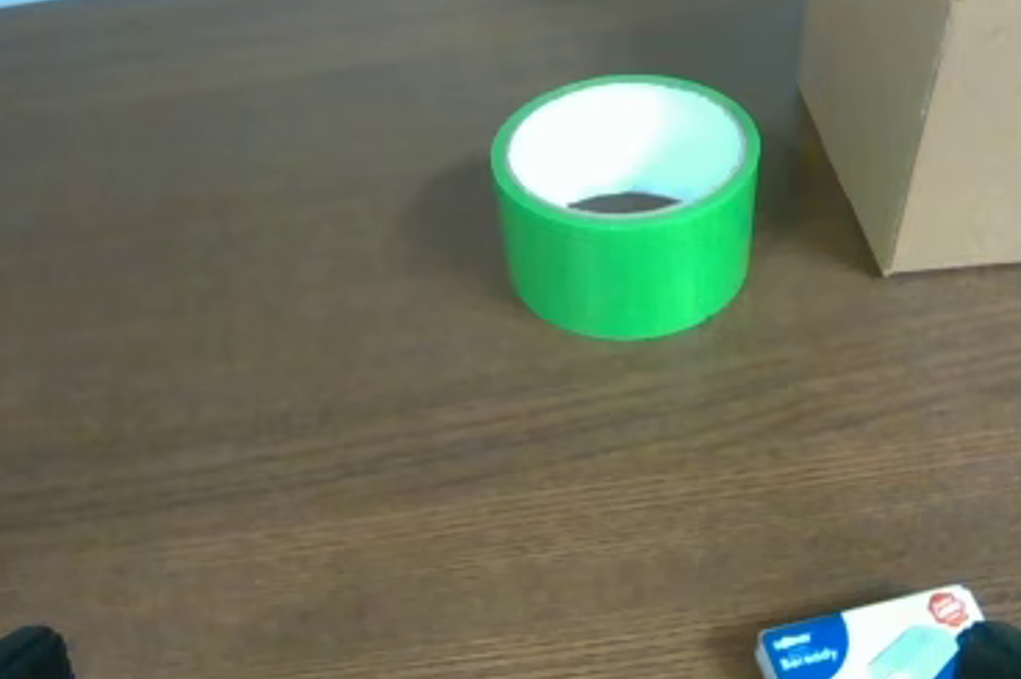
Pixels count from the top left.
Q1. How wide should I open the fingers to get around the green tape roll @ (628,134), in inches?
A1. 3.2

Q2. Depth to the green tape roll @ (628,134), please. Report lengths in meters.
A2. 0.343

